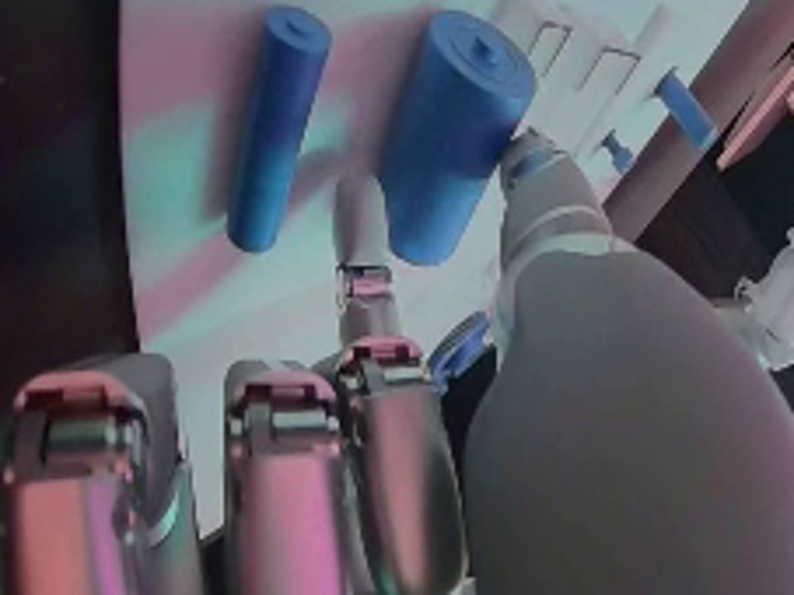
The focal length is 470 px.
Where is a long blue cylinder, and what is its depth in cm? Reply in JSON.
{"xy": [292, 43], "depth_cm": 8.2}
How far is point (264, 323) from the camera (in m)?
0.167
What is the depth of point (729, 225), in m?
2.211
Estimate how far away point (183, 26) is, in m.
0.075
